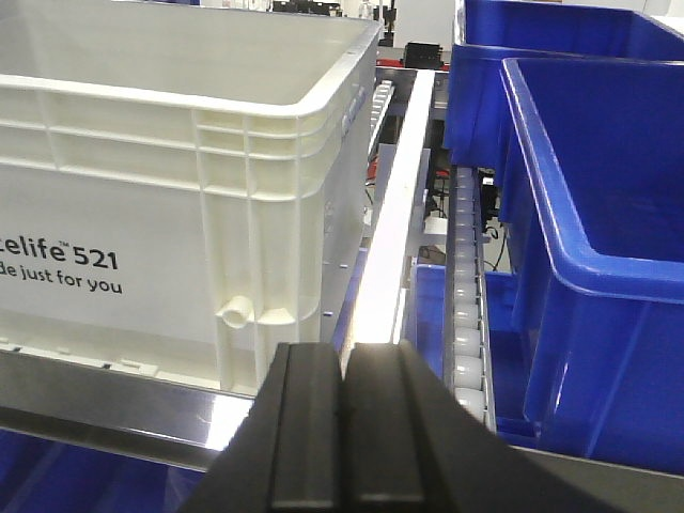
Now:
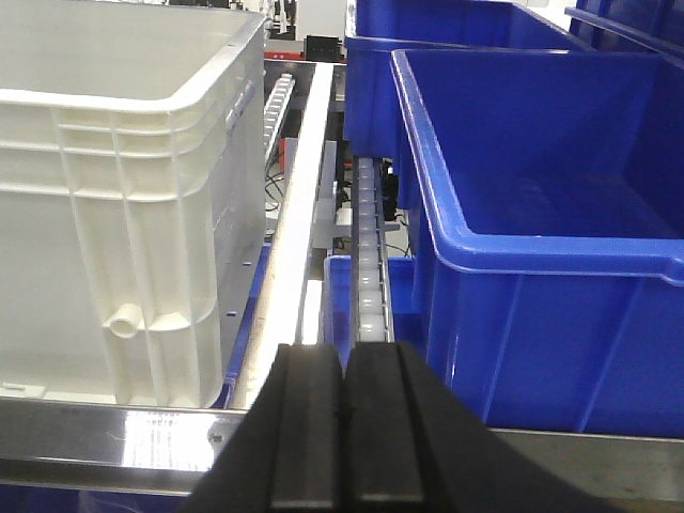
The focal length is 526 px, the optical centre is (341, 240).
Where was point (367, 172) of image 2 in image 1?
[465, 182]
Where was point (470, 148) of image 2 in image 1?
[580, 162]
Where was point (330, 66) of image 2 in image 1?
[432, 74]
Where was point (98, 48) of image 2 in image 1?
[222, 53]
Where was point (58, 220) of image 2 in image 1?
[186, 213]
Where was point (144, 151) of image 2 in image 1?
[271, 153]
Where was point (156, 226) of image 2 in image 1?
[274, 224]
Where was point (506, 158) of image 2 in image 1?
[619, 175]
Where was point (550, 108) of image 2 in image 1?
[675, 124]
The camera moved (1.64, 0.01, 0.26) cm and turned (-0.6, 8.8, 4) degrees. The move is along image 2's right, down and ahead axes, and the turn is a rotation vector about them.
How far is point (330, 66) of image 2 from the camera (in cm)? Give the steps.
In image 1: (432, 74)
Lens distortion: small
With the camera's turn undone = (432, 74) rotated by (0.6, -8.8, -4) degrees = (339, 67)
Parallax in x = 339 - 330 = 9 px, too small to triangulate
Depth by eye: about 108.1 cm
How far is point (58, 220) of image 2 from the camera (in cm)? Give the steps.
In image 1: (186, 213)
Lens distortion: small
With the camera's turn undone = (186, 213) rotated by (0.6, -8.8, -4) degrees = (91, 220)
Parallax in x = 91 - 58 = 33 px
Pixels from centre = 91 - 341 = -250 px
Depth = (focal length * move right - pixels from centre * move ahead) / parallax = (526 * 1.64 - (-250) * 0.26) / 33 = (862.64 - (-65)) / 33 = 927.64 / 33 = 28.1 cm
